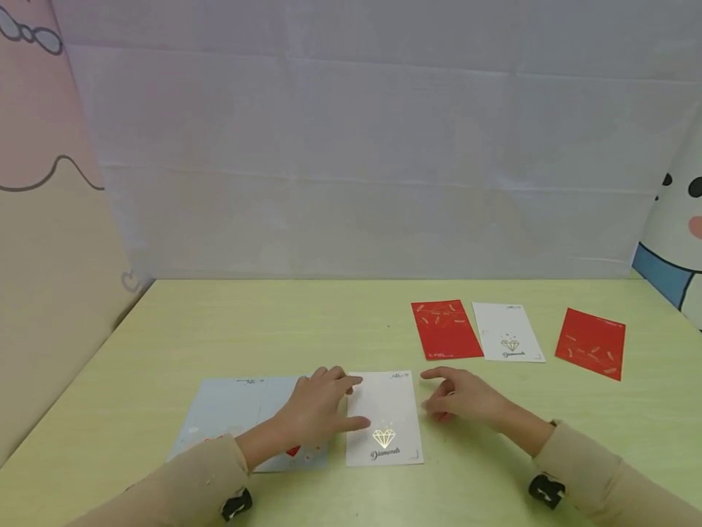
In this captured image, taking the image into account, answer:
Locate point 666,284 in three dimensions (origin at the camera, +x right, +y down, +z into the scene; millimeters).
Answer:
(588, 44, 601)

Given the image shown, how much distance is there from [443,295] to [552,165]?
12.73 inches

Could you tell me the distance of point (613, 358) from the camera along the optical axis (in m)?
0.511

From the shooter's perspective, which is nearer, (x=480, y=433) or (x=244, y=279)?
(x=480, y=433)

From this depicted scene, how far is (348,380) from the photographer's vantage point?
44.9 centimetres

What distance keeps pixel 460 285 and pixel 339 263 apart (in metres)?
0.240

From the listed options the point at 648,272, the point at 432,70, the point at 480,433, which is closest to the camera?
the point at 480,433

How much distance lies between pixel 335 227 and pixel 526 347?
1.281 feet

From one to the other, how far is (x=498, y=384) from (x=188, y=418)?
1.396ft

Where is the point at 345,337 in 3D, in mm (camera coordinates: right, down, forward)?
(-9, 136, 581)

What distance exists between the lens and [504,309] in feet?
2.014

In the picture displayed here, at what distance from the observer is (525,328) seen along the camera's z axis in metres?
0.572

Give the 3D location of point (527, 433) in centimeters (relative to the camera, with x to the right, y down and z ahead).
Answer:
(18.3, 19.5, 34.7)

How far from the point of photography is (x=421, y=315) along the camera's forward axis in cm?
61.0

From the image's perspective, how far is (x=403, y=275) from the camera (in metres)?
0.674

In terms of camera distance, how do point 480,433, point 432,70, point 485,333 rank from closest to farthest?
1. point 480,433
2. point 432,70
3. point 485,333

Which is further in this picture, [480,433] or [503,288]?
[503,288]

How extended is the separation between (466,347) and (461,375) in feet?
0.402

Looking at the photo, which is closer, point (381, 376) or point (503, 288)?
point (381, 376)

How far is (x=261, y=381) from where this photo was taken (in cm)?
51.9

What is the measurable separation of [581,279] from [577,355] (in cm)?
22.5

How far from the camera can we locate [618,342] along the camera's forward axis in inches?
21.15

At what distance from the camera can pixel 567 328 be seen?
56.6 centimetres
